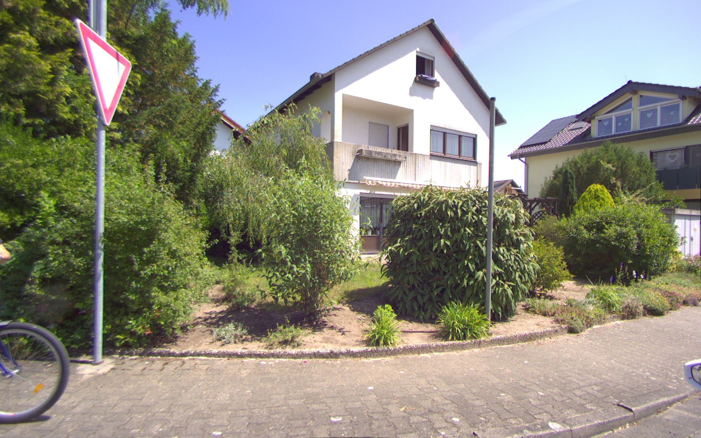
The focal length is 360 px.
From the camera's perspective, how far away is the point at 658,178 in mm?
17244

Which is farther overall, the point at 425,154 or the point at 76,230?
the point at 425,154

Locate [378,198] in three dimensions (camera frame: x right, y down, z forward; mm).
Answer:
(921, -792, 12897)

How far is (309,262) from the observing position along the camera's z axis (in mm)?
4533

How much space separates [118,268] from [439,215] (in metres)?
4.08

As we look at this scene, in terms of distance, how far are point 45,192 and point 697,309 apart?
10124mm

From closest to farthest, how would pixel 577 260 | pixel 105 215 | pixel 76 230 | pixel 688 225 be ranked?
pixel 105 215 < pixel 76 230 < pixel 577 260 < pixel 688 225

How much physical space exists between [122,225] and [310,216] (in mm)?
2058

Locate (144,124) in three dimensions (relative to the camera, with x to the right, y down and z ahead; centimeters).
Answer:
(-433, -193, 745)

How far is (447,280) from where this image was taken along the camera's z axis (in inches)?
198

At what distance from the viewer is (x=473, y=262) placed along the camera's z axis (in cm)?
504

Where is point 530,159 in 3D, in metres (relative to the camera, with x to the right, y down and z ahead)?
(13.37, -4.51, 27.10)

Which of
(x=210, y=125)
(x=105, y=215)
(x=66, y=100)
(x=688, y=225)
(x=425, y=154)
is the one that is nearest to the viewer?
(x=105, y=215)

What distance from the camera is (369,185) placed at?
12531 mm

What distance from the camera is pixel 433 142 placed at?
14703 millimetres

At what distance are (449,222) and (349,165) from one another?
722 cm

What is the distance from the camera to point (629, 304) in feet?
19.2

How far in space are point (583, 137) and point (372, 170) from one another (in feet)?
59.6

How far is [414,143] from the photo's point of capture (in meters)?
13.6

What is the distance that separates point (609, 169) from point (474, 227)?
48.3 ft

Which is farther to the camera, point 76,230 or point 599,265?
point 599,265

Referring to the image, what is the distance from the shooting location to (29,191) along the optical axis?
3991 mm

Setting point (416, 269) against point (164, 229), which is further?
point (416, 269)
